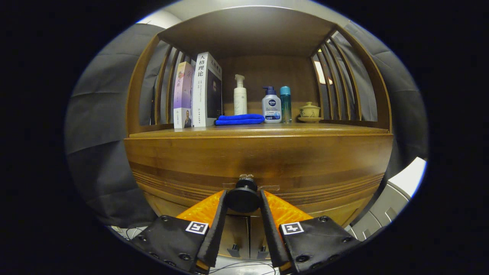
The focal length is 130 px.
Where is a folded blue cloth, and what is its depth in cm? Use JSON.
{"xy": [240, 119], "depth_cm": 33.7}
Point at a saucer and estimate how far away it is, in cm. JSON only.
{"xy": [310, 120], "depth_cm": 38.1}
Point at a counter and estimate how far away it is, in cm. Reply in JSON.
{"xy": [259, 130], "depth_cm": 14.7}
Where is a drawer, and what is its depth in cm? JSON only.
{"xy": [259, 164], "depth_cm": 14.7}
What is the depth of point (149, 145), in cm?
16.8
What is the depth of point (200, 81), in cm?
27.9
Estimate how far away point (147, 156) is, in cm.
17.3
